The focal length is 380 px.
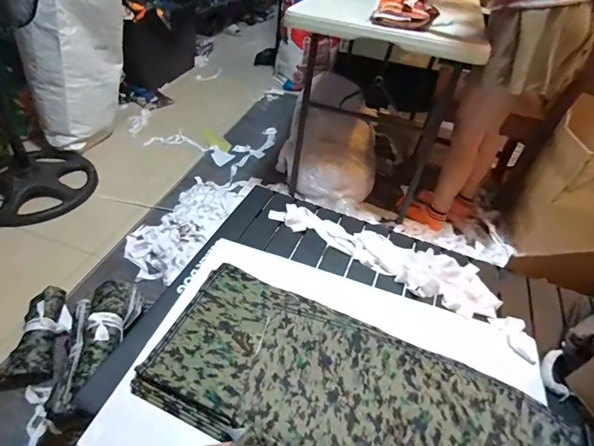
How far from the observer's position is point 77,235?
4.598ft

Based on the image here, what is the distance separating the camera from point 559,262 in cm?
88.0

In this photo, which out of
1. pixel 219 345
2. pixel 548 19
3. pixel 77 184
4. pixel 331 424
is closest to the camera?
pixel 331 424

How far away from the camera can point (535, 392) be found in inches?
25.21

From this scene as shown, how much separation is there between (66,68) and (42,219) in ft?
2.156

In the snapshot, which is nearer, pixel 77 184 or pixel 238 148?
pixel 77 184

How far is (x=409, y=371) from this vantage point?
24.60 inches

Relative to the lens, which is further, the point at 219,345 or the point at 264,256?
the point at 264,256

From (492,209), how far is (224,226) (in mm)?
1427

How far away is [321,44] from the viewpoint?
100.45 inches

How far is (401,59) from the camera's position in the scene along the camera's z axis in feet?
7.496

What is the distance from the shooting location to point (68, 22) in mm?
1475

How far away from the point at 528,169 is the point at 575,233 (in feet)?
1.316

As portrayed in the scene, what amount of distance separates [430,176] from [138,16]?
1.780 metres

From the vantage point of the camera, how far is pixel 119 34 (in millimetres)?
1682

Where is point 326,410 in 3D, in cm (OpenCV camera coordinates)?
(4.1, 27.2, 56.3)

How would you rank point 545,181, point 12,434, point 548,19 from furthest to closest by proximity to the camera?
point 545,181
point 548,19
point 12,434

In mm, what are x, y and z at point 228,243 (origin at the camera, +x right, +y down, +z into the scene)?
(-146, 43, 795)

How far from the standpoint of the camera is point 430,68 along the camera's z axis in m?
2.280

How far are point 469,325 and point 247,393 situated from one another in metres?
0.426

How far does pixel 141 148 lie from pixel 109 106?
0.250 meters

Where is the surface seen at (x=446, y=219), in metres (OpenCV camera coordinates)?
(0.639, -0.018, 1.668)

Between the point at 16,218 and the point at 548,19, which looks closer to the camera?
the point at 548,19
